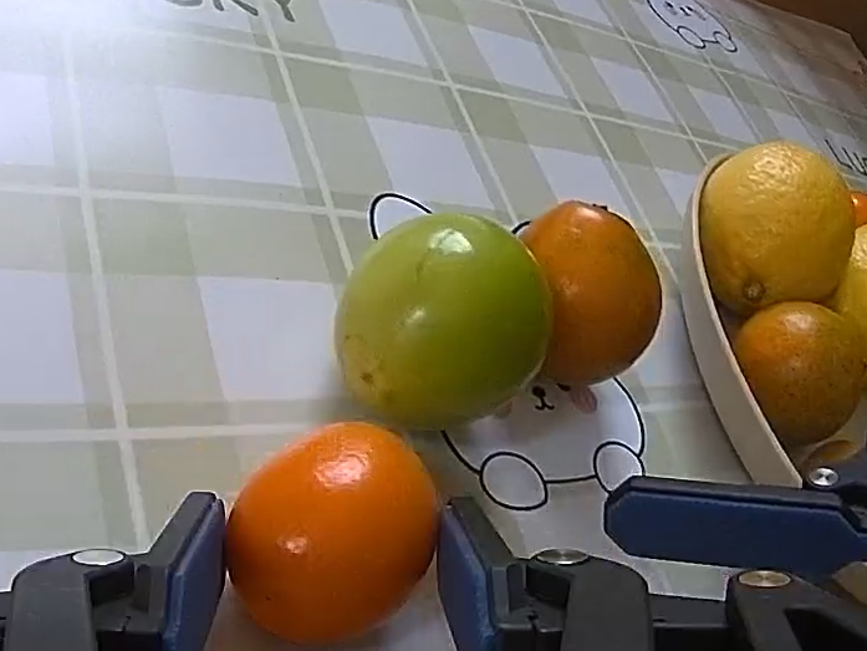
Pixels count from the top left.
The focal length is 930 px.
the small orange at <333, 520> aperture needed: 4 cm
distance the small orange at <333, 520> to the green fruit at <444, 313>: 5 cm
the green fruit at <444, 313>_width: 5 cm
